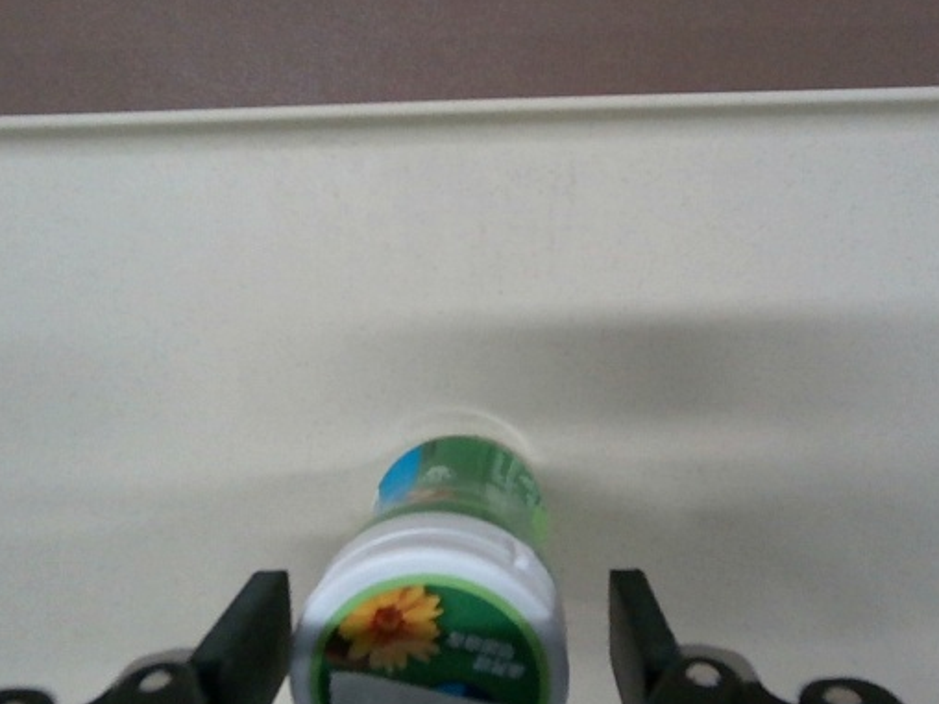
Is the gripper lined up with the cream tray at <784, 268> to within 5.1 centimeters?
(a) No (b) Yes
a
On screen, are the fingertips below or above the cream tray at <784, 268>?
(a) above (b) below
b
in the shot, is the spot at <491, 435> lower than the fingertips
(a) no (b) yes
a
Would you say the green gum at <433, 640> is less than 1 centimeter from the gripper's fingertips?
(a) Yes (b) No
b
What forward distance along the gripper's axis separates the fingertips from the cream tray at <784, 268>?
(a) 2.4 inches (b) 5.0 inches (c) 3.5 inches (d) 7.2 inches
a
